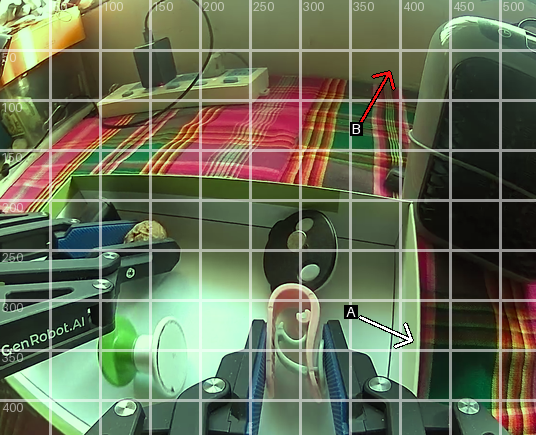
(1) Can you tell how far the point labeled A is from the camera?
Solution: 9.0 centimetres
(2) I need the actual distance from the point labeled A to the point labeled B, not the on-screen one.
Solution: 37.7 centimetres
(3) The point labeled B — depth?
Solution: 34.8 centimetres
